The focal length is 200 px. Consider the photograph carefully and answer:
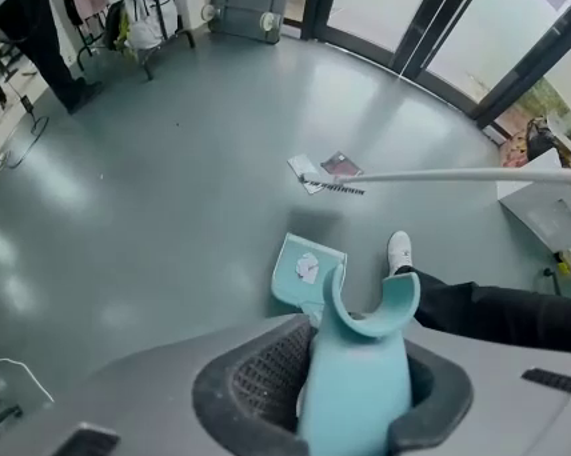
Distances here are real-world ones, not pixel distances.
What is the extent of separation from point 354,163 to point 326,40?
131.3cm

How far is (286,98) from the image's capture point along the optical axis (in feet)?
3.55

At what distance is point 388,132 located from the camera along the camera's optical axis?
3.429ft

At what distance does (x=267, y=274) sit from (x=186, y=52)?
1733 mm

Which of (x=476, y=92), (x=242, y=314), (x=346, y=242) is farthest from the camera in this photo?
(x=476, y=92)

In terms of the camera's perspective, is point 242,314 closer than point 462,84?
Yes

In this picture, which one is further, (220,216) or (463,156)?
(463,156)

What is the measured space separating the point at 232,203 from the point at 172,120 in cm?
64.3

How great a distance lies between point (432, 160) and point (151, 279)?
5.272ft

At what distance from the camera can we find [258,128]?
1.00m

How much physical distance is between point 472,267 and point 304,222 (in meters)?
0.97

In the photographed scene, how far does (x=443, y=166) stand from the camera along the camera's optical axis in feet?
3.28

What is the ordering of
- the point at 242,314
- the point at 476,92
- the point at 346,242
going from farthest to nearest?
1. the point at 476,92
2. the point at 346,242
3. the point at 242,314

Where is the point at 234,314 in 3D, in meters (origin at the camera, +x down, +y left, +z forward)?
(0.322, 0.200, 0.743)

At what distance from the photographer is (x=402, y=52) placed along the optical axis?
3.575 ft

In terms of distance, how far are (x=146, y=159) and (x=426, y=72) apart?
80.66 inches

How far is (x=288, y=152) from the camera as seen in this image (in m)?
0.96

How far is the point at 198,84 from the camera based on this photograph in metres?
1.10

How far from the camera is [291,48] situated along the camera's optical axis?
1272 millimetres

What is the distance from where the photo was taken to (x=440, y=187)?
94.7cm

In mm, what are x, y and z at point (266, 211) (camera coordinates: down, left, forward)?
(-70, 83, 865)

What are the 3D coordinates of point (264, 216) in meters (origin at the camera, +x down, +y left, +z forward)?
(-0.047, 0.088, 0.858)
